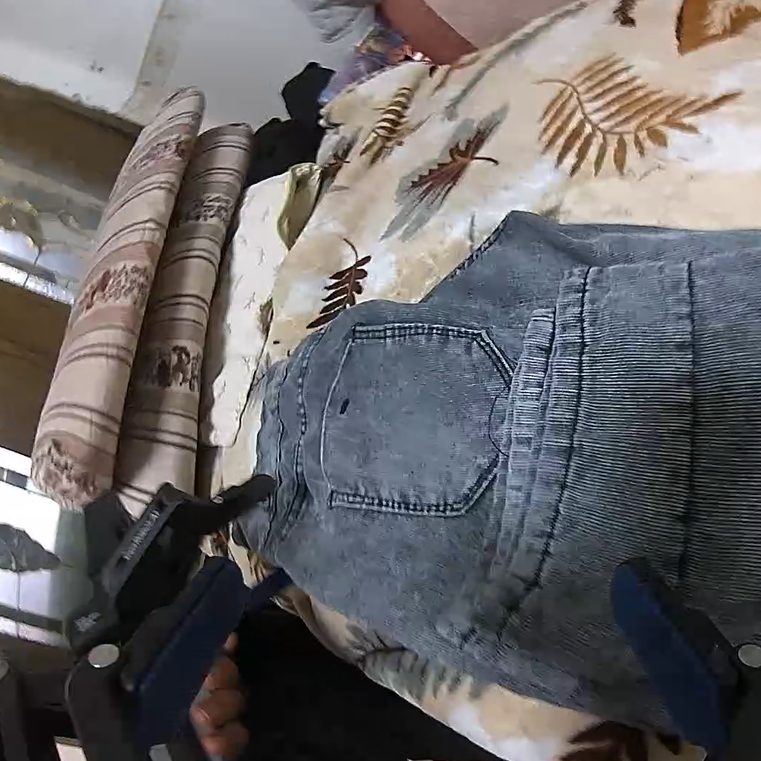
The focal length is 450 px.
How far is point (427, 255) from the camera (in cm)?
34.2
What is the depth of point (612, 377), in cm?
17.1
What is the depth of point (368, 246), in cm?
43.5
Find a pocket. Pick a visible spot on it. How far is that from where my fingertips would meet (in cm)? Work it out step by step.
Where the fingertips would meet: at (424, 550), depth: about 12.9 cm
Pocket: at (415, 392), depth: about 24.9 cm
Ahead = object depth - fingertip depth = 24.9 - 12.9 = 12.0 cm
Right of the fingertips: about -0.4 cm
Down from the fingertips: about -5.5 cm
Distance = sqrt(ahead^2 + right^2 + down^2) = sqrt(12.0^2 + (-0.4)^2 + (-5.5)^2) = 13.2 cm
